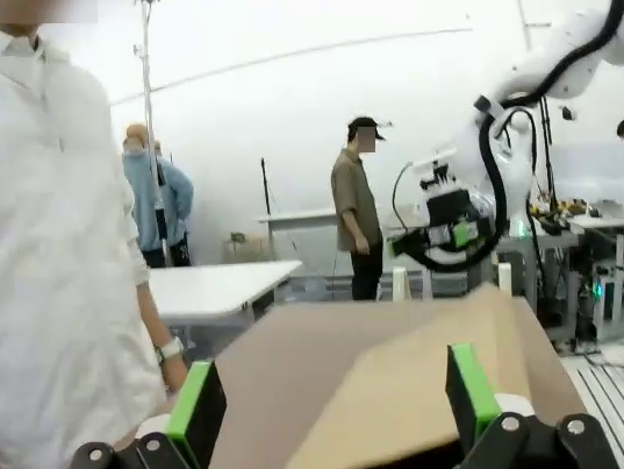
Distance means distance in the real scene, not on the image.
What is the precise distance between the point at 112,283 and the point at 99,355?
10.9cm

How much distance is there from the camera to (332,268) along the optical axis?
14.381 feet

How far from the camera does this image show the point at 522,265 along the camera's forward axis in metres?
2.403

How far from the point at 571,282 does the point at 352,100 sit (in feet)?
9.044

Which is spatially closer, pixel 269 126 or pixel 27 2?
pixel 27 2

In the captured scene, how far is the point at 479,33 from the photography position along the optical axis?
3.622m

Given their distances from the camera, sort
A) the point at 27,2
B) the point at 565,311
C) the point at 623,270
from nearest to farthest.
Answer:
1. the point at 27,2
2. the point at 623,270
3. the point at 565,311

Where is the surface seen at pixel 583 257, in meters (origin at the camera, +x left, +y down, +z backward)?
(-1.751, 0.143, -2.324)

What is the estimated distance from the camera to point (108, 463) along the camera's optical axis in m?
0.090

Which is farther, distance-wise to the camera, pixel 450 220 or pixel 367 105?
pixel 367 105

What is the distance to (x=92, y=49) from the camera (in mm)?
4489

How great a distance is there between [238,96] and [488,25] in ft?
9.013

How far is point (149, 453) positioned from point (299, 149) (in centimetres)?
435.8

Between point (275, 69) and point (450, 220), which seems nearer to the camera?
point (450, 220)

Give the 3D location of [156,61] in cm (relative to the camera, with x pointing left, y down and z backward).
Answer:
(192.6, -213.1, -466.0)

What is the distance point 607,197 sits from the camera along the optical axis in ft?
6.755

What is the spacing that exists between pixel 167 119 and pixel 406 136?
2784mm

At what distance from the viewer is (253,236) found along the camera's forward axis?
4.654 meters

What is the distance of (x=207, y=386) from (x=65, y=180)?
50.4 centimetres

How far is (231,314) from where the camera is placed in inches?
42.28

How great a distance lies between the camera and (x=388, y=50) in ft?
12.898

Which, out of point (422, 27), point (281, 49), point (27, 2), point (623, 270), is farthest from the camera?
point (281, 49)

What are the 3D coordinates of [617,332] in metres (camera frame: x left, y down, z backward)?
(-1.866, 0.592, -2.051)
